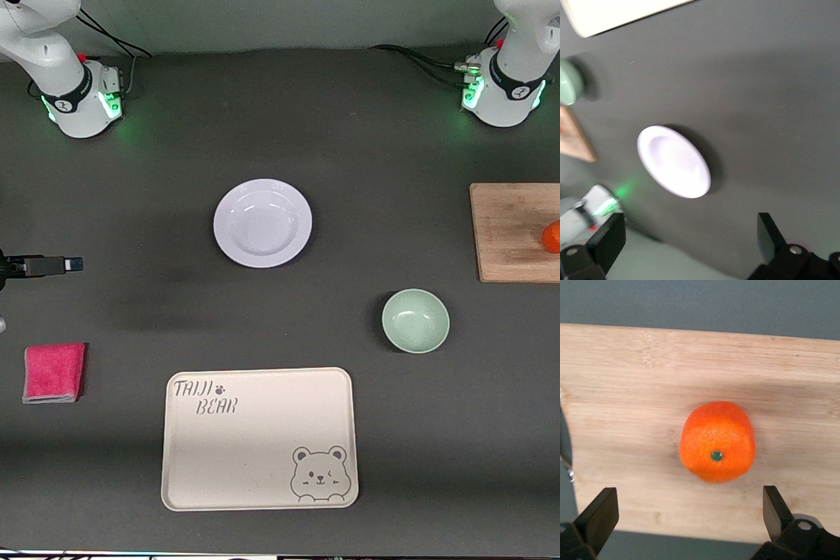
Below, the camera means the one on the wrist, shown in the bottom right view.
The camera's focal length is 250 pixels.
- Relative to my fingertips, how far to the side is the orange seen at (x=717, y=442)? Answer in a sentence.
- Centering the tool tip on the orange seen at (x=717, y=442) calls for a sideways translation of 1.9 centimetres to the right.
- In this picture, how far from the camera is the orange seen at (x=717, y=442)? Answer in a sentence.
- The picture puts the orange seen at (x=717, y=442) at a depth of 19.7 centimetres.
